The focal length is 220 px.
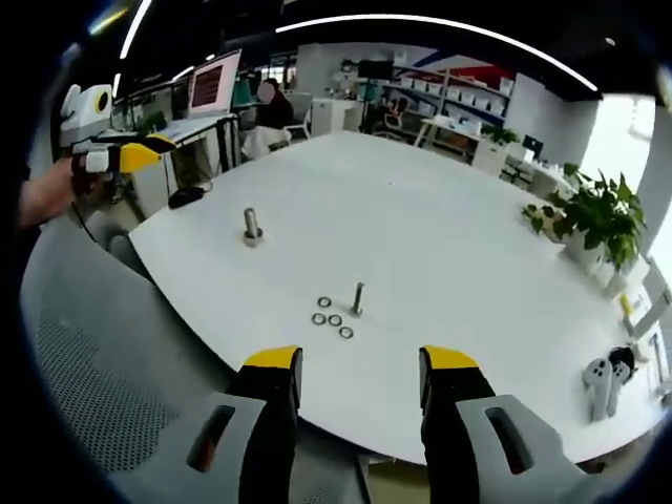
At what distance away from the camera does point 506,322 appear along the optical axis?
0.294m

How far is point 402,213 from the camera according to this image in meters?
0.504

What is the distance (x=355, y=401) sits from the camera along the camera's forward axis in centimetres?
20.4

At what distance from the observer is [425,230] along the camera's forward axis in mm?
463

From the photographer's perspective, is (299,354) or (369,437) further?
(369,437)

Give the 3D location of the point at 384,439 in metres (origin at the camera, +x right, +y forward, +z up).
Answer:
(0.035, 0.171, -0.201)

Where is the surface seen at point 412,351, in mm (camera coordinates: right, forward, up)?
(77, 258, -129)

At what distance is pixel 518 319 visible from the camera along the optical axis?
29.9 centimetres

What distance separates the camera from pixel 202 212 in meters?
0.440

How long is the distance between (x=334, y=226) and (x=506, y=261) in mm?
391

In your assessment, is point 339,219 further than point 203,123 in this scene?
No

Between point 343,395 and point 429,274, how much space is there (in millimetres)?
242

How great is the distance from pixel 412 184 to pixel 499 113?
16.038ft

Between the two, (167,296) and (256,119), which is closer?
(167,296)

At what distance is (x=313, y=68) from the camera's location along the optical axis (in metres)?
4.534

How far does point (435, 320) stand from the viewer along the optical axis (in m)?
0.295

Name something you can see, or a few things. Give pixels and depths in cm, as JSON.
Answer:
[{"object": "upright threaded stud", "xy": [358, 299], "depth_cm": 27.2}]

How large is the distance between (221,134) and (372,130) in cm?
378.4
